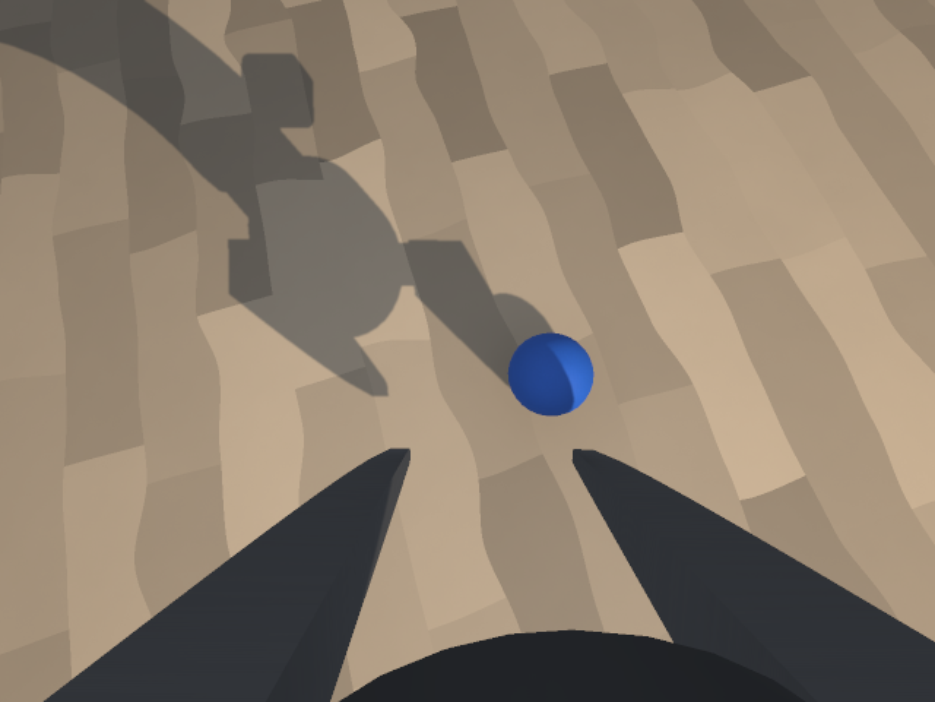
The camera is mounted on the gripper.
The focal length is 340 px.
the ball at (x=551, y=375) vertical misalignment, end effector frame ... up: 1.4 inches
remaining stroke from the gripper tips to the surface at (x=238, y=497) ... 0.9 inches
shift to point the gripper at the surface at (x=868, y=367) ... right: 8.6 inches, up: 1.3 inches
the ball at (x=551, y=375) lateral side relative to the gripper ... right
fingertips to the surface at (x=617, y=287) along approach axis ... 2.5 inches
